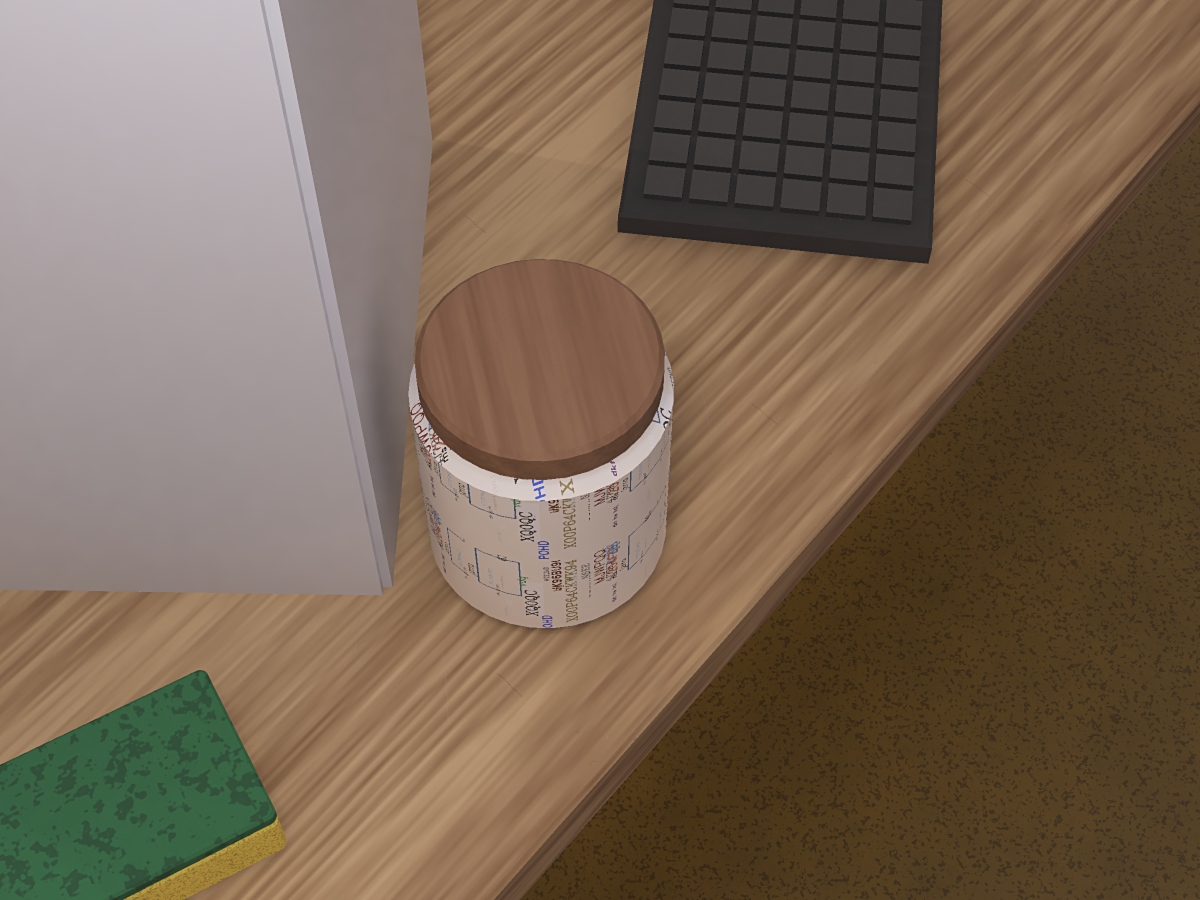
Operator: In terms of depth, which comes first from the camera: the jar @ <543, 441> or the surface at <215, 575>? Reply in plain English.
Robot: Pretty sure it's the jar @ <543, 441>.
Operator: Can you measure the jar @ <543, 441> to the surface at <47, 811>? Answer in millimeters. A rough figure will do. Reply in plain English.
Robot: 204 mm or so.
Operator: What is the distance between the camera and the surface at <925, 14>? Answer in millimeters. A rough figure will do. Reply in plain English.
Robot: Roughly 822 mm.
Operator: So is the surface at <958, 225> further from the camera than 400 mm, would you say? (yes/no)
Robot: yes
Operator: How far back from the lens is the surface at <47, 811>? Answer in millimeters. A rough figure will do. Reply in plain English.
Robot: Looks like 597 mm.
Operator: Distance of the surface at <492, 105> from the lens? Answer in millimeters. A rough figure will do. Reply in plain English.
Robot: 810 mm.
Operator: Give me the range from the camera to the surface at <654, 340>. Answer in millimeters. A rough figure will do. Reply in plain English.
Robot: Estimated at 598 mm.
